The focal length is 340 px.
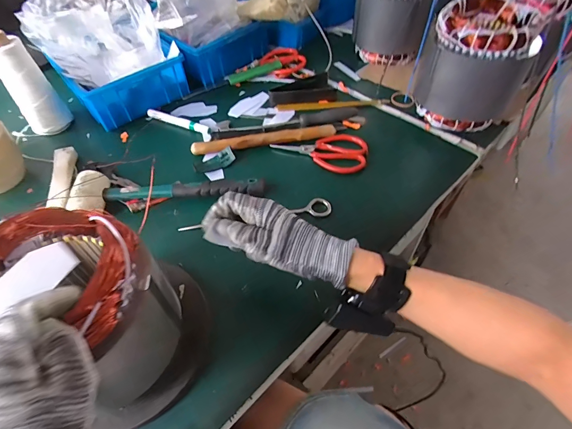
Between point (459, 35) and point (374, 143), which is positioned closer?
point (459, 35)

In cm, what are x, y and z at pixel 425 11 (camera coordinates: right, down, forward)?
(25.3, -36.8, 63.1)

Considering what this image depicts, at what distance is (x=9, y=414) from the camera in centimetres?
18.2

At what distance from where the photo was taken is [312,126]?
0.625 metres

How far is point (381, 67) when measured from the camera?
72.6cm

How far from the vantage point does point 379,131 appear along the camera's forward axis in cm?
60.7

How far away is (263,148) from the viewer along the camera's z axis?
58.8cm

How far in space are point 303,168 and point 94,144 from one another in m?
0.396

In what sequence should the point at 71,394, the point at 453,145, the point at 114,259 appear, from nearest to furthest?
the point at 71,394 → the point at 114,259 → the point at 453,145

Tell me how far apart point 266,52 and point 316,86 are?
0.174 metres

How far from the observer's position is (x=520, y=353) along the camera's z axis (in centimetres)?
30.0

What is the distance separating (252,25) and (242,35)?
0.029 metres

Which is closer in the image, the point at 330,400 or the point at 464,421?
the point at 330,400

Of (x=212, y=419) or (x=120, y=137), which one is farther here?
(x=120, y=137)

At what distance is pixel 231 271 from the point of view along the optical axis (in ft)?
1.510

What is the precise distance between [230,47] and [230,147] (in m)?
0.272

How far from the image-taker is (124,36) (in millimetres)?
724

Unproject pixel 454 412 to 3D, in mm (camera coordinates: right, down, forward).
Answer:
(475, 557, 981)

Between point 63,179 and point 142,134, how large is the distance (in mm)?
158

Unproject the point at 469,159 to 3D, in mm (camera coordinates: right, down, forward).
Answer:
(301, -90, 572)

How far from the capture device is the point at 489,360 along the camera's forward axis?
0.322 meters

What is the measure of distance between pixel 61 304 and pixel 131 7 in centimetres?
65.3

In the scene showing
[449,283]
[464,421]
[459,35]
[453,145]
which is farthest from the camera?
[464,421]
